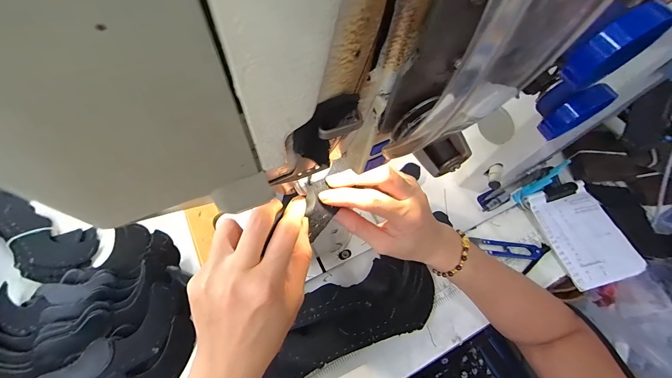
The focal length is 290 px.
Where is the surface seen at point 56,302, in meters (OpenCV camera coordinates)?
(-0.343, 0.139, 0.358)

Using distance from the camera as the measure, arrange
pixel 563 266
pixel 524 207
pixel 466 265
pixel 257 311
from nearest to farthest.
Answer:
pixel 257 311 < pixel 466 265 < pixel 563 266 < pixel 524 207

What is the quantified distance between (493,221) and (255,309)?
412 mm

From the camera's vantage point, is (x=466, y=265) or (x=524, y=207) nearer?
(x=466, y=265)

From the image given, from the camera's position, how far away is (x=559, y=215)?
45.7 centimetres

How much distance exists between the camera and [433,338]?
37.2 cm

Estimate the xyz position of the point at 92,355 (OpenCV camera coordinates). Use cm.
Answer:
(-26.7, 18.2, 31.9)

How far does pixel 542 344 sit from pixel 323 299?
0.26m

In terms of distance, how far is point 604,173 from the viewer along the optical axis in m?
0.52

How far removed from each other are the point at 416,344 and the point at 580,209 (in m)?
0.34

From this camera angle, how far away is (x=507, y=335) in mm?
350

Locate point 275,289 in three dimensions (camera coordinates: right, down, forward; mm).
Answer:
(-39, 64, 185)

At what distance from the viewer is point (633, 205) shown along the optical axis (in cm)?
49.7

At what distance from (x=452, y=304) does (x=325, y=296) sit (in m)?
0.17

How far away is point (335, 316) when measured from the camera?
342mm

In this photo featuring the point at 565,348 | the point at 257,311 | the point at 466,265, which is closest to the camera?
the point at 257,311

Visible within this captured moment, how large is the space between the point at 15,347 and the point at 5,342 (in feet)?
0.06

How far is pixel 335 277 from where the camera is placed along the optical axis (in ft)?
1.32

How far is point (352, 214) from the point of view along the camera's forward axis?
246 millimetres

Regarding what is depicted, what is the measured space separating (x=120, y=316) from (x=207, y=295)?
25.5 centimetres

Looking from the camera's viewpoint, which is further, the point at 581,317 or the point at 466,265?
the point at 581,317

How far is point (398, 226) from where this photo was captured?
0.24 m

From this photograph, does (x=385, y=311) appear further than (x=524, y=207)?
No
